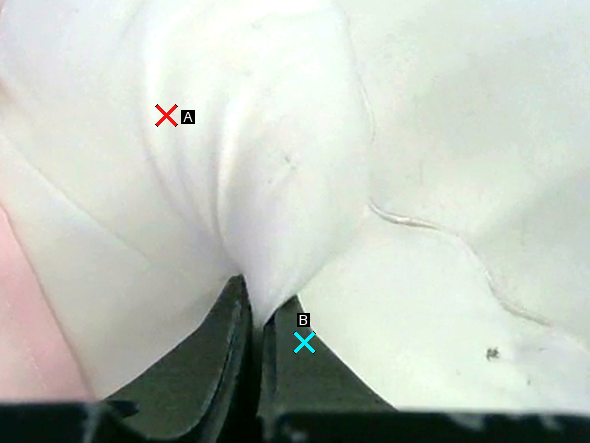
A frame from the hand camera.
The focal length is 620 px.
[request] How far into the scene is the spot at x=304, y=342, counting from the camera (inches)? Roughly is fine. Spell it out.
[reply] four inches
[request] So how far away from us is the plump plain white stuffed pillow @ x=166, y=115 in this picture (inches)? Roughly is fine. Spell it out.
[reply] seven inches
